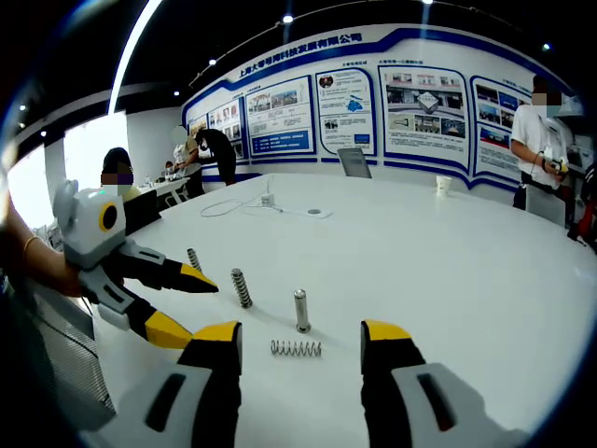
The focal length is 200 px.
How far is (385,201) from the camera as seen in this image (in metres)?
0.617

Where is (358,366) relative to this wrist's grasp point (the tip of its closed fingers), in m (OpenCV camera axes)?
(0.051, 0.070, 0.027)

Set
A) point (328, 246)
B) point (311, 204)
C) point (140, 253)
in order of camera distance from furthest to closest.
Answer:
point (311, 204) > point (328, 246) > point (140, 253)

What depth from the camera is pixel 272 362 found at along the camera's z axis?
16.5cm

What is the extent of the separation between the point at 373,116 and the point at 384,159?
1.611ft

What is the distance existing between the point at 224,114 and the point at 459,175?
361.6cm

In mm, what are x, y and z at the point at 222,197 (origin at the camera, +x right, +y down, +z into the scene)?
(-359, -152, 827)

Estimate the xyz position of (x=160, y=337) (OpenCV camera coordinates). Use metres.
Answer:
(-0.109, 0.082, 0.105)

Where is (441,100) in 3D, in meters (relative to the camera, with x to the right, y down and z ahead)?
(1.387, -1.299, 1.240)

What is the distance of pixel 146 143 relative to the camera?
306.7 cm

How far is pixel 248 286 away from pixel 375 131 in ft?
6.887

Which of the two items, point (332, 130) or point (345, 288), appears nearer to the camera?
point (345, 288)

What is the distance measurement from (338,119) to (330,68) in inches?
27.04

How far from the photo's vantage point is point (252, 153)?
2.888 meters

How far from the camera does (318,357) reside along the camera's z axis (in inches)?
6.61

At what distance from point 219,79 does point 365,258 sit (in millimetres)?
3928

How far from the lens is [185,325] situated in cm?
20.4

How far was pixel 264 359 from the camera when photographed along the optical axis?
0.168 m

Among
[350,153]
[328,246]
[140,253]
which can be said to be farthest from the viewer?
[350,153]

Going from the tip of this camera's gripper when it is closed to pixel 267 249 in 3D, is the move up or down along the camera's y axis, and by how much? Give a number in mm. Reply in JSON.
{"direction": "up", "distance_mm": 25}

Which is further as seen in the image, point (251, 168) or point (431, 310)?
point (251, 168)

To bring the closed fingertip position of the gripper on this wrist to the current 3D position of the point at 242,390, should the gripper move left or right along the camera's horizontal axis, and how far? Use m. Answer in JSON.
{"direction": "left", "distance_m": 0.059}

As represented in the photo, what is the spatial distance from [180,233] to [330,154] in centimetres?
208.6

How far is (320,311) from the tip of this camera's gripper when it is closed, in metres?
0.111

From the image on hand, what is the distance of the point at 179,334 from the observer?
11.4 cm

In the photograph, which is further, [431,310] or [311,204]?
[311,204]

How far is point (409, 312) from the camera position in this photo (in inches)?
8.05
